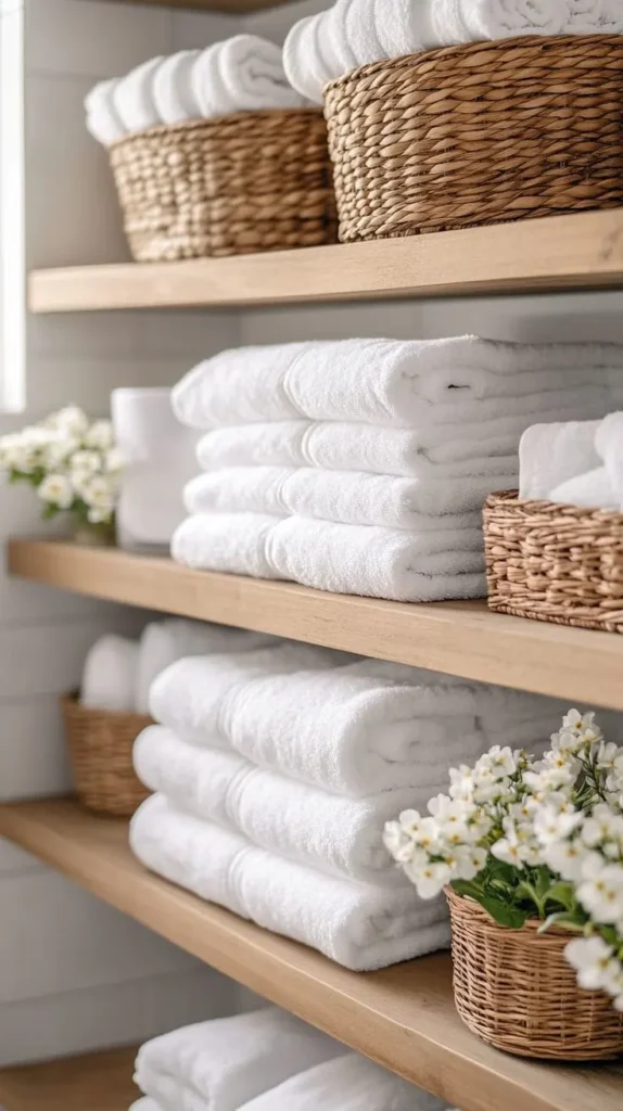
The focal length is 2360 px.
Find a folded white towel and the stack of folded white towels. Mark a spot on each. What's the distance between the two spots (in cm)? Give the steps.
Folded white towel: pixel (392, 380), depth ~ 205.3 cm
Stack of folded white towels: pixel (309, 788), depth ~ 219.8 cm
Offset across the image ~ 37.6 cm
Depth offset = 219.8 - 205.3 = 14.5 cm
Straight-line distance = sqrt(offset across the image**2 + depth offset**2) = sqrt(37.6**2 + 14.5**2) = 40.3 cm
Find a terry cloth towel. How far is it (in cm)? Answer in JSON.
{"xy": [343, 719], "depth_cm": 211.1}
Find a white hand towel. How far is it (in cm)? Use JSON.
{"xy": [288, 892], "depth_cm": 218.4}
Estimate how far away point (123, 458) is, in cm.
260.4
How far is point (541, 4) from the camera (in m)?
1.94
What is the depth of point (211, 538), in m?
2.33
